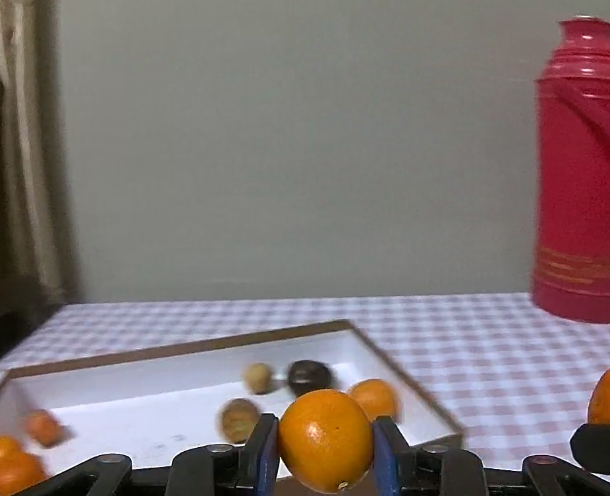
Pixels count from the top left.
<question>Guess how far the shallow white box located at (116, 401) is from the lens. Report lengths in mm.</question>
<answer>around 407 millimeters</answer>
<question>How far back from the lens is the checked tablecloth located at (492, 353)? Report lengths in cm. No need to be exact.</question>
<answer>around 47 centimeters</answer>
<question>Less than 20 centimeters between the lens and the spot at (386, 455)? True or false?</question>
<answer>true</answer>
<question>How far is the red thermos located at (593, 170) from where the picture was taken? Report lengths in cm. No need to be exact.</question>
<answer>around 48 centimeters</answer>
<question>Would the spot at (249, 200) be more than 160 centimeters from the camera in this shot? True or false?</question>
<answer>false</answer>
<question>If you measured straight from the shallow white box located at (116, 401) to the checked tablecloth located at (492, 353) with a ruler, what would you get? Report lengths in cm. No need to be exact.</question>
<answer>around 37 centimeters</answer>
